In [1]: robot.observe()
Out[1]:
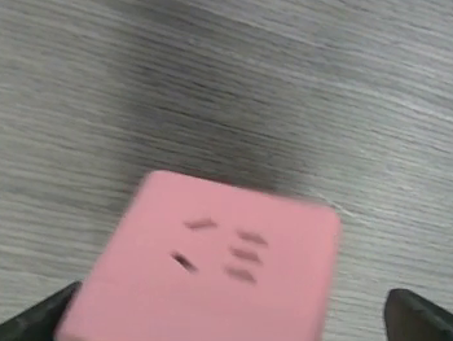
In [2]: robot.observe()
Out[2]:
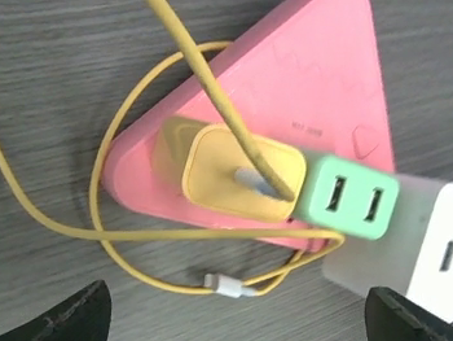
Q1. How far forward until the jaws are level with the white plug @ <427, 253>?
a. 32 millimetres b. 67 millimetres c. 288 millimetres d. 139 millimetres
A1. a

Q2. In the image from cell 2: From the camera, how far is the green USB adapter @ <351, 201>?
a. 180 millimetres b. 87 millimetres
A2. a

